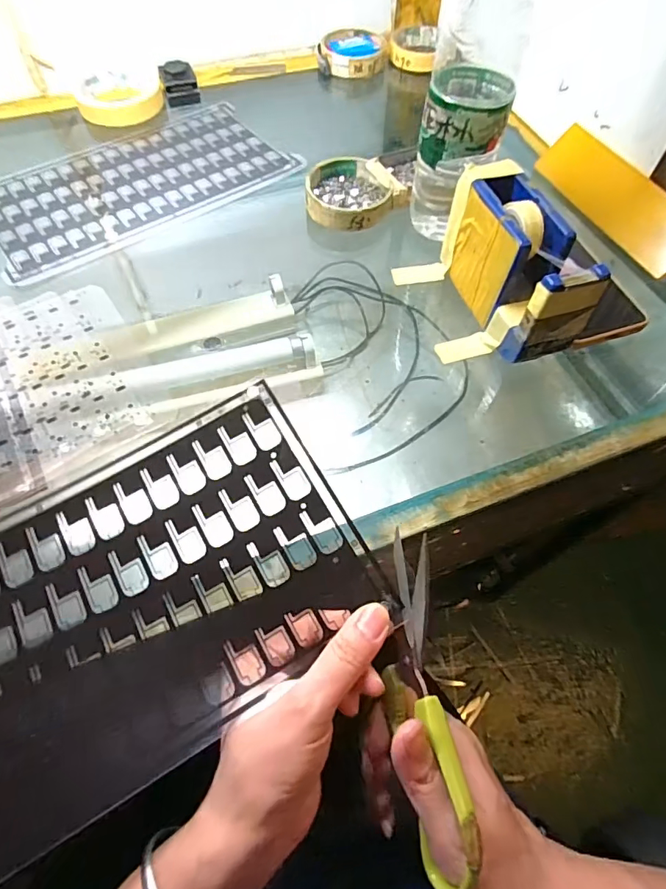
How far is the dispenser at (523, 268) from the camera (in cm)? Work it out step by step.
Opposite edges: (522, 172), (522, 361)
Actual span ≈ 14.1 cm
Apparent span = 361 − 172 = 189 px
Focal length ≈ 470 px
Distance = focal length × actual span / apparent span = 470 × 14.1 / 189 = 35.1 cm
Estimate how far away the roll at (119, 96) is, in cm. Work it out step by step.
Opposite edges: (73, 95), (164, 95)
Actual span ≈ 10.8 cm
Apparent span = 164 − 73 = 91 px
Distance = focal length × actual span / apparent span = 470 × 10.8 / 91 = 55.8 cm
